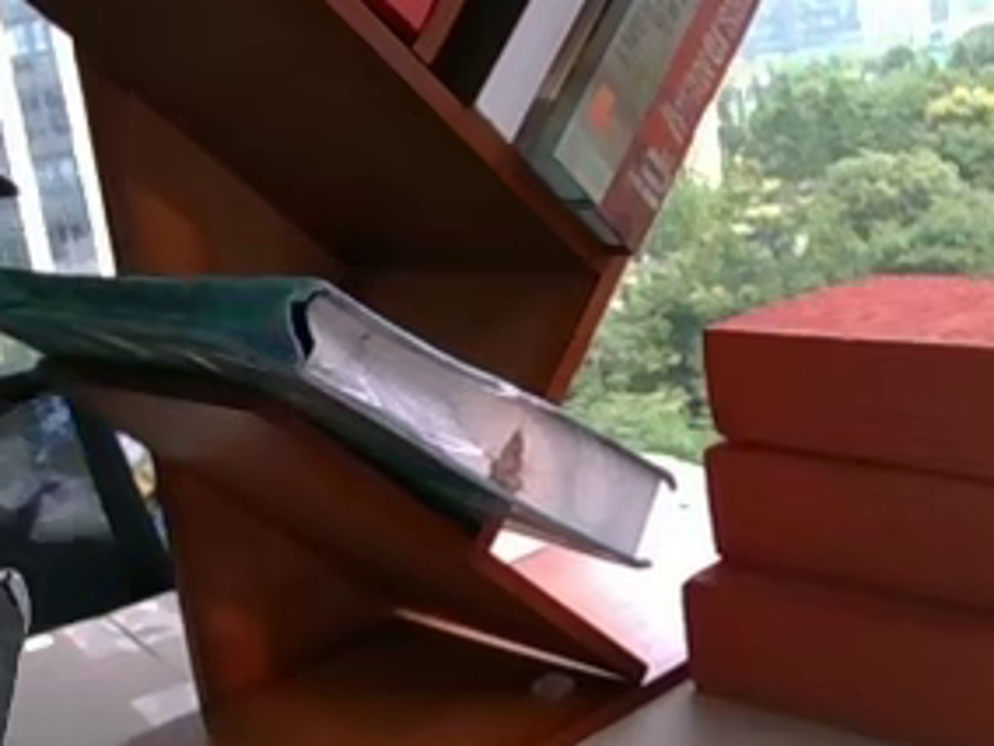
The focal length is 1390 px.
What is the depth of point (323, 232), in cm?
62.7
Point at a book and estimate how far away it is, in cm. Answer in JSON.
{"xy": [491, 453], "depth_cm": 40.0}
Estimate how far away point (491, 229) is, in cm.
54.1
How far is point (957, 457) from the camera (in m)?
0.478
